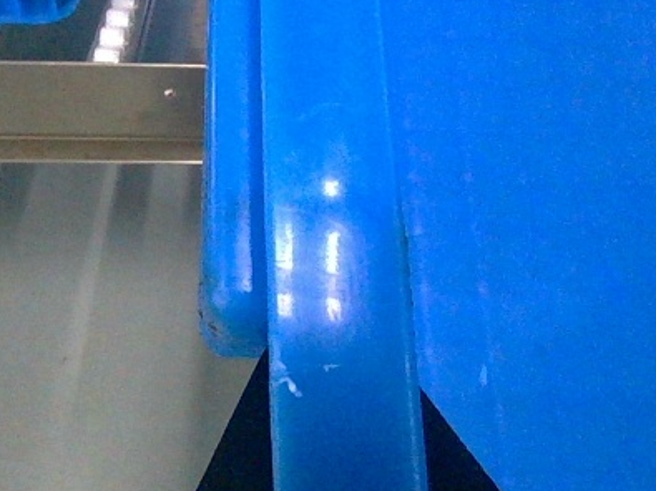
depth of pixel (477,340)
(in centimeters) Spell it out.
twenty-three centimetres
Which is the more distant of pixel (485,453) and pixel (382,330)?
pixel (485,453)
In this picture, how far from the camera is pixel (346,345)? (in centimeters) Spell it out.
seven centimetres
Could you estimate how far pixel (236,314) is from the camera? (in centimeters) Spell it out.
seven centimetres
When you look at this photo, can you tell me which of the two, pixel (228,281) or pixel (651,87), is positioned farther away from the camera that took it?
pixel (651,87)
Calculate the distance from pixel (228,281) to pixel (382,330). (in centimeters) Spell it out.
two centimetres
Estimate the true distance between pixel (485,453) and pixel (236,314). (in centimeters) Spell it out.
fifteen centimetres
